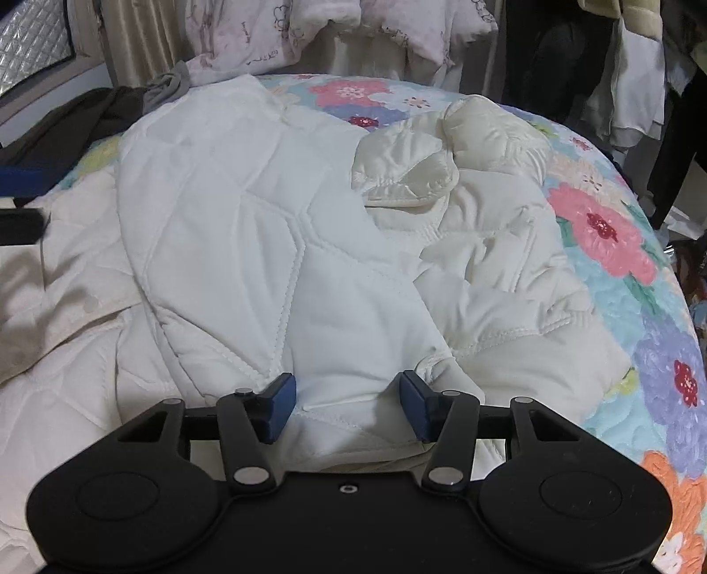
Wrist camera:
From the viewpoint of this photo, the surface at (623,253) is 259mm away.
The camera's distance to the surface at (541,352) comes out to 121mm.
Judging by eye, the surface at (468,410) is 82mm from the camera.
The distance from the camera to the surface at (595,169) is 382mm.
